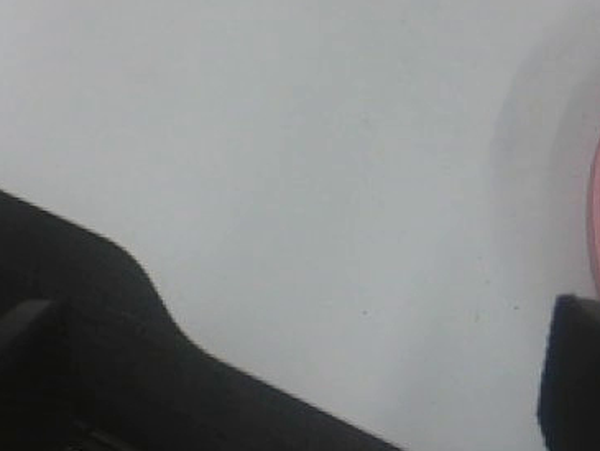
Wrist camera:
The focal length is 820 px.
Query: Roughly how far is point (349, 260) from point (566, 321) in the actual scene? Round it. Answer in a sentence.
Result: In the real scene, point (349, 260) and point (566, 321) are separated by 23 centimeters, point to point.
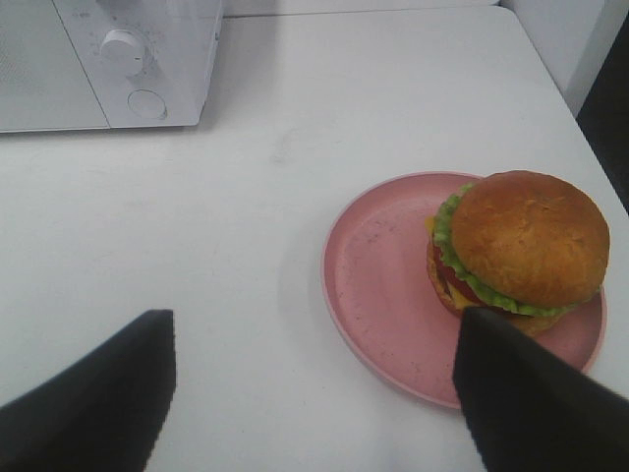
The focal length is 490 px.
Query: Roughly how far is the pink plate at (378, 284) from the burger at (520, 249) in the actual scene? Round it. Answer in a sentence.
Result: In the real scene, the pink plate at (378, 284) and the burger at (520, 249) are separated by 13 centimeters, point to point.
